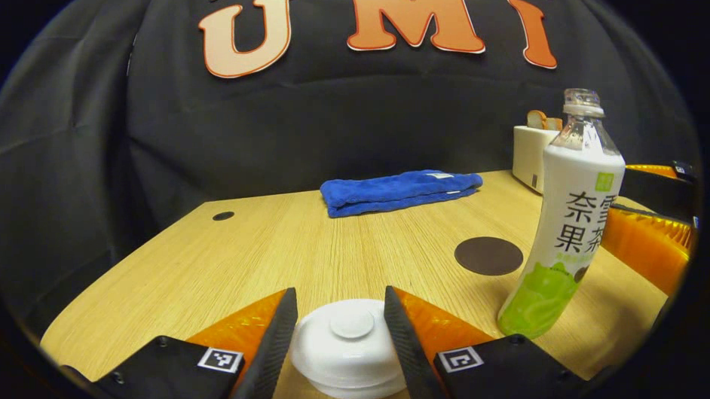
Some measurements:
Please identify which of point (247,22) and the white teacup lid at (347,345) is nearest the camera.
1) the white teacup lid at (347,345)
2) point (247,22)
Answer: 1
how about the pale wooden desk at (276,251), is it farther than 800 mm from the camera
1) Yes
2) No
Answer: 2
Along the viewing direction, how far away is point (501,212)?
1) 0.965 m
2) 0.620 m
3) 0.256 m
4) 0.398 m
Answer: 4
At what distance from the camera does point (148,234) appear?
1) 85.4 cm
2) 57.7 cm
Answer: 2
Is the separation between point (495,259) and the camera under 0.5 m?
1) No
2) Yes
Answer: 2
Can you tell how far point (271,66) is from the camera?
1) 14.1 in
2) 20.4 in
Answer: 2
